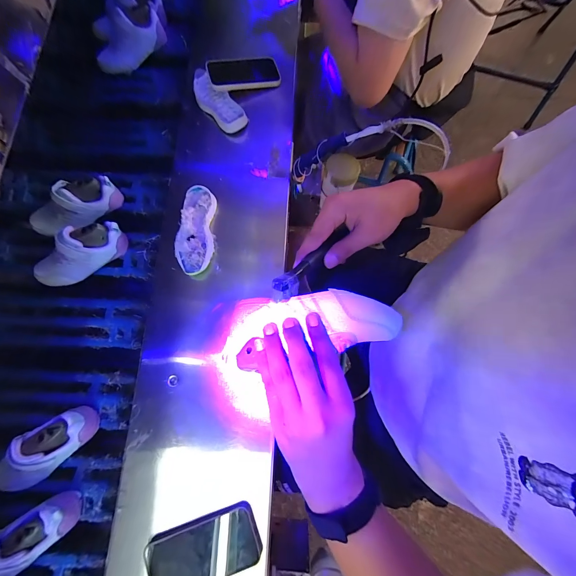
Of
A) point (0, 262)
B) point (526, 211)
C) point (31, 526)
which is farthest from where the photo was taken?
point (0, 262)

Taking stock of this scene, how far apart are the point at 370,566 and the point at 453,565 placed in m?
1.255

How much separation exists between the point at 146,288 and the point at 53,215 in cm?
22.6

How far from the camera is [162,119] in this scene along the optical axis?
0.669 metres

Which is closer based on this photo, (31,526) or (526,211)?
(526,211)

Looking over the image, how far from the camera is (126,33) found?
657 millimetres

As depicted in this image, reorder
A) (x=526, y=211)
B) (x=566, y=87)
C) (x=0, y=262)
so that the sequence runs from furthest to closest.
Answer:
(x=566, y=87) > (x=0, y=262) > (x=526, y=211)

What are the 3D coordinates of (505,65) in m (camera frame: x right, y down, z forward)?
(1.389, -1.420, 1.796)

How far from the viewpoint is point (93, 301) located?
569 mm

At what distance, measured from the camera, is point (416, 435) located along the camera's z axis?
0.387 metres

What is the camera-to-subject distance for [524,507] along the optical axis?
0.226m

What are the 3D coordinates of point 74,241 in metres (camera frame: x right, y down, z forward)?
(-0.383, -0.083, 0.504)

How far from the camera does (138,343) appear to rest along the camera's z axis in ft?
1.758

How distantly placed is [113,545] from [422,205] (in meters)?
0.675

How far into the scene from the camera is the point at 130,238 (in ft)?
1.952

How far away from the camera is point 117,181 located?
627 mm

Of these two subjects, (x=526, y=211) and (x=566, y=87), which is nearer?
(x=526, y=211)

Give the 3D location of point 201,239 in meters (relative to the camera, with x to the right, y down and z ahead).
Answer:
(-0.162, -0.090, 0.525)

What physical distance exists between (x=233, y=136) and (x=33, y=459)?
67.8 centimetres

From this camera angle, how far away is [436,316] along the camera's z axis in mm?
355

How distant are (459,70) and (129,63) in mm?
763

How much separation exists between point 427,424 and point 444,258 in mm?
219

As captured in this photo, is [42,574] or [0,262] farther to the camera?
[0,262]
